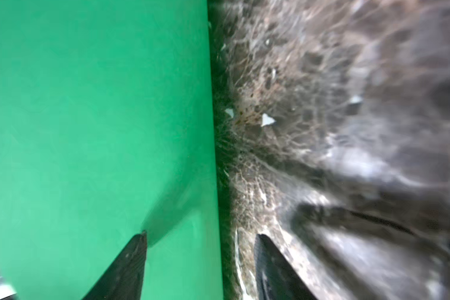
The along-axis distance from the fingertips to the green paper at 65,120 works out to 12mm.
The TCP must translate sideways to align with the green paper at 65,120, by 55mm to the left.
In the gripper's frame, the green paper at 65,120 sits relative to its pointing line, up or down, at 53mm up.
